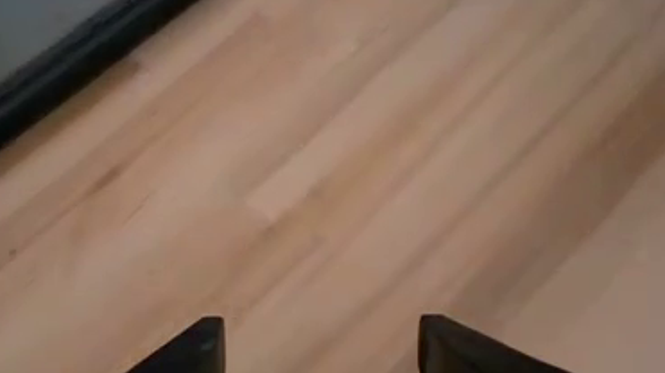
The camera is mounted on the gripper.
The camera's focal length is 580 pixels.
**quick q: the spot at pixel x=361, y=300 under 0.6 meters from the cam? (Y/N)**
Y

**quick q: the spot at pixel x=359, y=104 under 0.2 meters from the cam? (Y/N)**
N

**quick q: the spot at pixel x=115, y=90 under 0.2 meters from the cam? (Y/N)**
N

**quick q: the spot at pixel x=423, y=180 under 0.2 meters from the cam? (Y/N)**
N

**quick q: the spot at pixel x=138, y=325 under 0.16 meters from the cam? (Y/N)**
N

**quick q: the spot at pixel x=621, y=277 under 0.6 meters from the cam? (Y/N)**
Y

